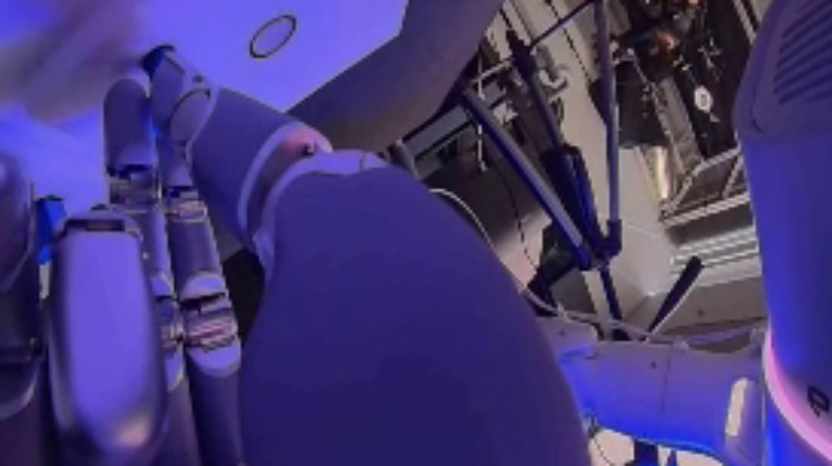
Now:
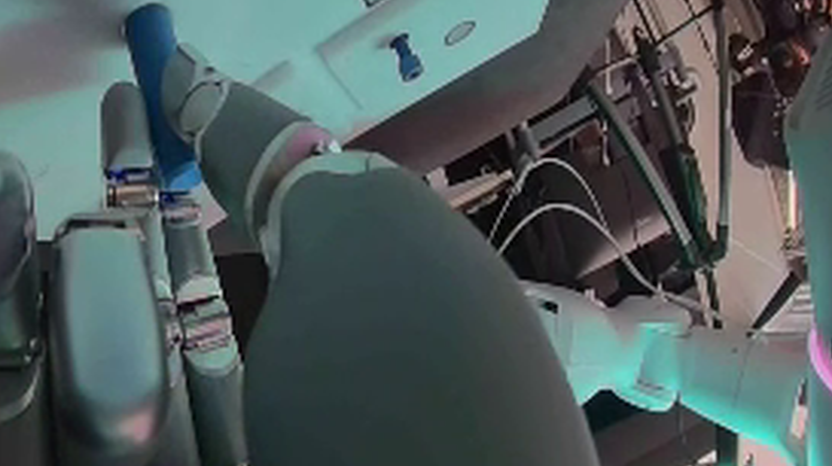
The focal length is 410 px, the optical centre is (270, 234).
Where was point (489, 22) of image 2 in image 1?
[327, 21]
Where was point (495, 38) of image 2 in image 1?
[342, 45]
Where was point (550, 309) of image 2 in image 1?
hidden
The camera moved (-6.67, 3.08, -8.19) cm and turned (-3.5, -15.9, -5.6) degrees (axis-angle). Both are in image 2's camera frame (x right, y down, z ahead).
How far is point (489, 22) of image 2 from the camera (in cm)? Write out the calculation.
Same point in image 1: (327, 21)
Lens distortion: too large to triangulate
Estimated depth ≈ 24.4 cm
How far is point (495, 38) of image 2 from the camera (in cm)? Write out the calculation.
Same point in image 1: (342, 45)
Lens distortion: too large to triangulate
Estimated depth ≈ 27.4 cm
